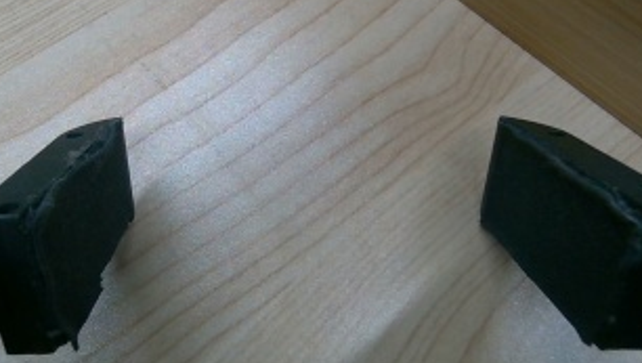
The table at x=273, y=116 is at a depth of 10.8 cm.
From the lens, the surface at x=527, y=326 is about 9.7 cm away.
The camera sees the surface at x=512, y=290 at a depth of 9.9 cm.
In camera coordinates, the surface at x=578, y=171 has a depth of 7.4 cm.
From the lens, the surface at x=529, y=286 is about 10.0 cm away.
Measured from the camera, the surface at x=408, y=282 is 9.8 cm away.
